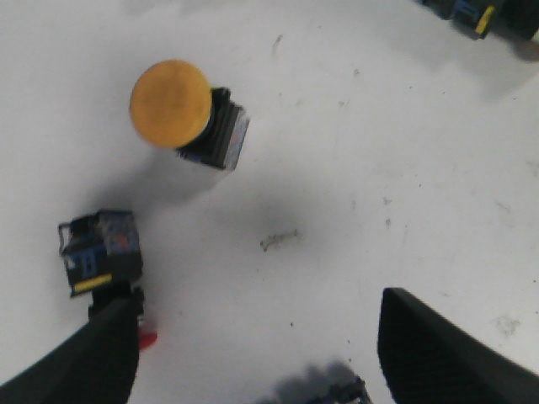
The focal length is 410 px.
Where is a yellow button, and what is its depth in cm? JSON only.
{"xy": [171, 96], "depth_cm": 18.0}
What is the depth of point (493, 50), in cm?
22.3
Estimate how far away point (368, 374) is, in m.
0.223
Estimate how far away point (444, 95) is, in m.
0.227
